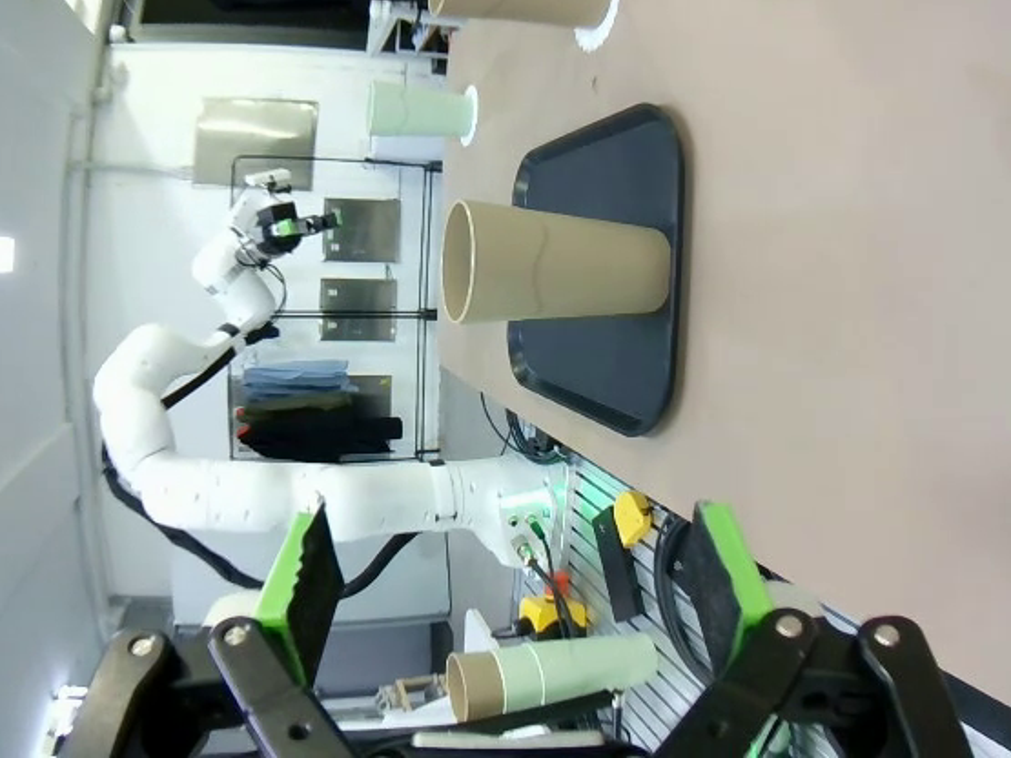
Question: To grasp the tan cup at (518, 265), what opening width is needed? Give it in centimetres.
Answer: approximately 7.2 cm

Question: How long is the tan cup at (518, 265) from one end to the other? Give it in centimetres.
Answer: approximately 16.9 cm

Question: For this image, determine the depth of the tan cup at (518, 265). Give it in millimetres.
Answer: approximately 428 mm

